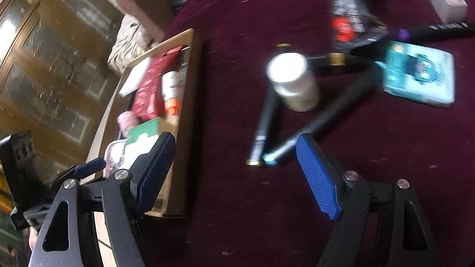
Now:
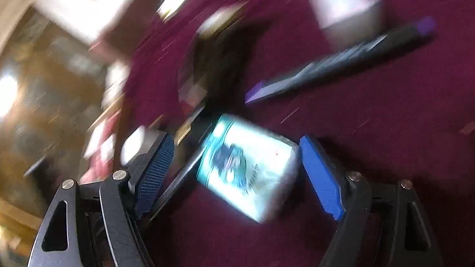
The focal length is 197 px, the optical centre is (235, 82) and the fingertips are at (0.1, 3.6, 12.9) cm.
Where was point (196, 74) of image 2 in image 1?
[366, 5]
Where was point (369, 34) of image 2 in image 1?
[459, 20]
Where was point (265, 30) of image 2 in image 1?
out of view
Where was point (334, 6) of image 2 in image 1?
out of view
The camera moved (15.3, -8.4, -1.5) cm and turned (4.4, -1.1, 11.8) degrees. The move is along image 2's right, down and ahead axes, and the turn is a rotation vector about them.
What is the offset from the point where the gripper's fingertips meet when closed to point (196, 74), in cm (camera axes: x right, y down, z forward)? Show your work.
Match in image 1: (366, 5)
Lens distortion: too large to triangulate
Depth by eye ≈ 17.4 cm
Right of the camera = (x − centre x) × depth ÷ focal length = (196 − 235) × 17.4 ÷ 197 = -3.4 cm
Down from the camera = (y − centre y) × depth ÷ focal length = (74 − 82) × 17.4 ÷ 197 = -0.7 cm
Offset = (right, down, depth) − fingertips = (-3.4, -0.7, 17.4) − (0.1, 3.6, 12.9) = (-3.5, -4.3, 4.5) cm
Is that point where the fingertips would close? no
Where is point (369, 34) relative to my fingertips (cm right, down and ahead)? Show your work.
Match in image 1: (459, 20)
Lens distortion: too large to triangulate
Depth by eye ≈ 11.2 cm
Right of the camera ≈ 9.4 cm
Down from the camera ≈ -3.4 cm
Offset = (right, down, depth) − fingertips = (9.4, -3.4, 11.2) − (0.1, 3.6, 12.9) = (9.3, -7.0, -1.7) cm
Is that point where the fingertips would close? no
